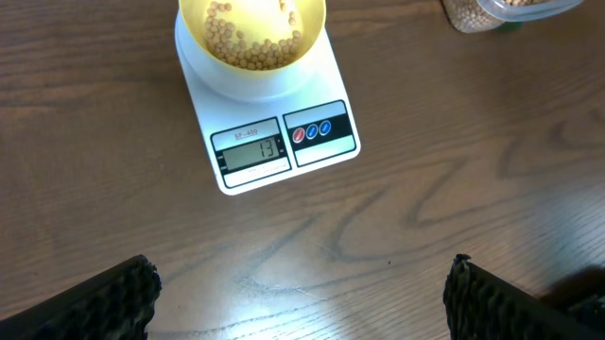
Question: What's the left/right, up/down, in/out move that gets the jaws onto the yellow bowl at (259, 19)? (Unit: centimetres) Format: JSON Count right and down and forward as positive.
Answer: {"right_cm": -4.3, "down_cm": -7.3, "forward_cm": 25.4}

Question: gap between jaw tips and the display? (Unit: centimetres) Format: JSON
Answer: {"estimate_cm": 21.9}

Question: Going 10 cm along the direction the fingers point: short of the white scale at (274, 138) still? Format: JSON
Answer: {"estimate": true}

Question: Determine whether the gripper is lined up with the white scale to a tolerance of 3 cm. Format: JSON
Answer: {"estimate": false}

